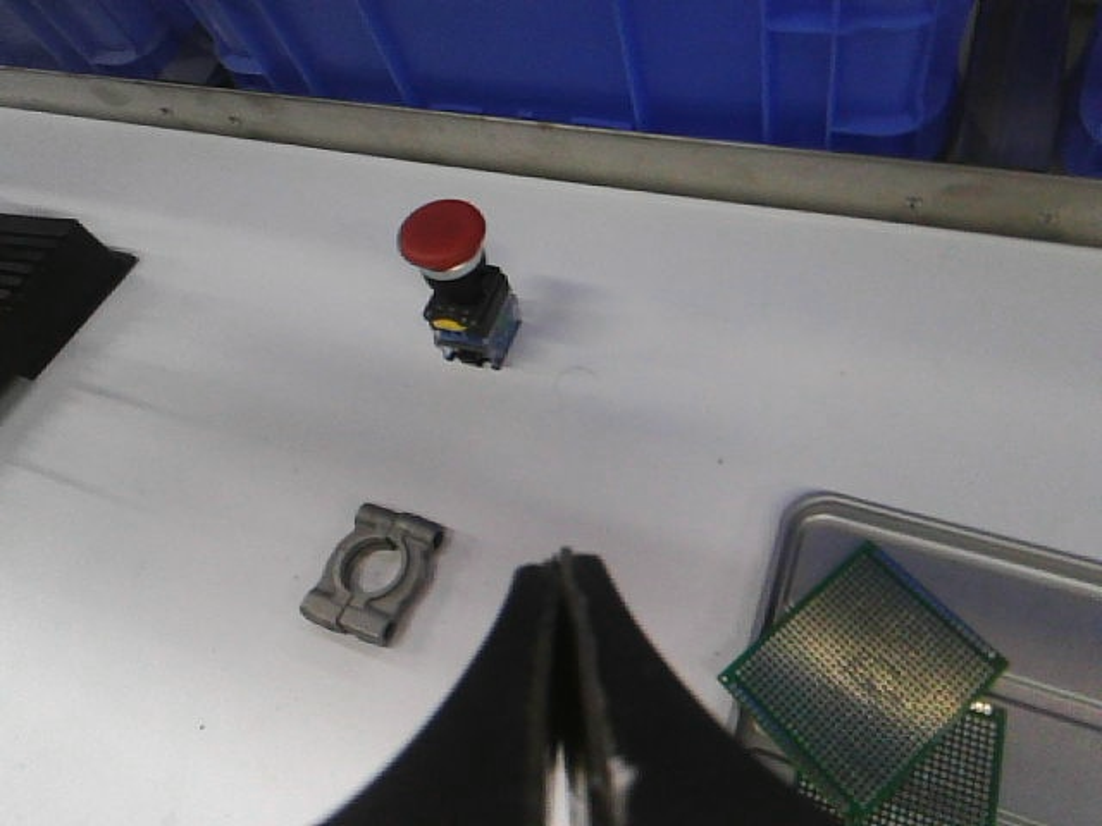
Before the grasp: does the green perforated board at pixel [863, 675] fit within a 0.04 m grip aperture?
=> No
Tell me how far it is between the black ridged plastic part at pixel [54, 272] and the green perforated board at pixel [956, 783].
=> ~0.48 m
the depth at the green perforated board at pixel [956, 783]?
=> ~0.27 m
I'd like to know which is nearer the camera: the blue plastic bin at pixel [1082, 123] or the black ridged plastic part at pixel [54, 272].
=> The blue plastic bin
